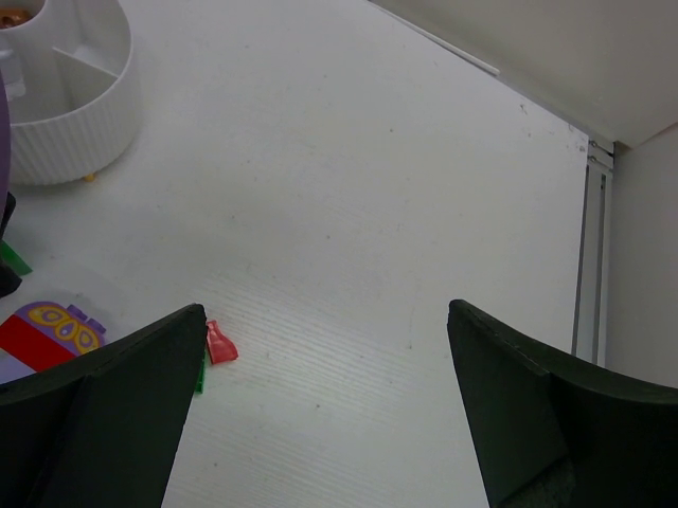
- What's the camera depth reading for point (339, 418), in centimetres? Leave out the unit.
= 33.4
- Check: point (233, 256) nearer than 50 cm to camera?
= yes
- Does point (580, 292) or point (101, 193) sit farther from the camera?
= point (580, 292)
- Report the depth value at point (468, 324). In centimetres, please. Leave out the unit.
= 12.4
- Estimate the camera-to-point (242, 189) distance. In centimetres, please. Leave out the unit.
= 37.5
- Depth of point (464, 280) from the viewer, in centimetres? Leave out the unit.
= 42.1
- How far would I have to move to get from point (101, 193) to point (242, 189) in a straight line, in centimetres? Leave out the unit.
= 11.2
